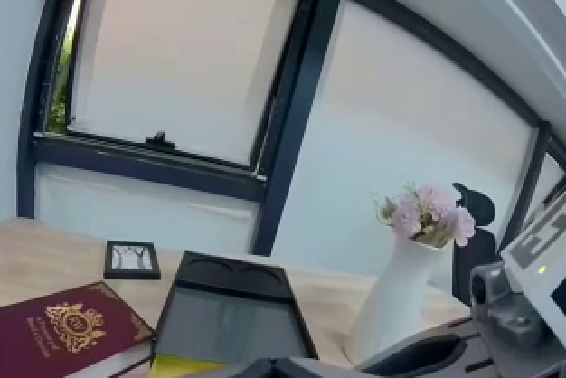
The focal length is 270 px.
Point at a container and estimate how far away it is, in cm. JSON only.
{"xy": [230, 306], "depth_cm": 41.0}
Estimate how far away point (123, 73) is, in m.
0.906
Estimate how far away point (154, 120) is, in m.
1.007
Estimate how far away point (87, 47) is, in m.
0.834
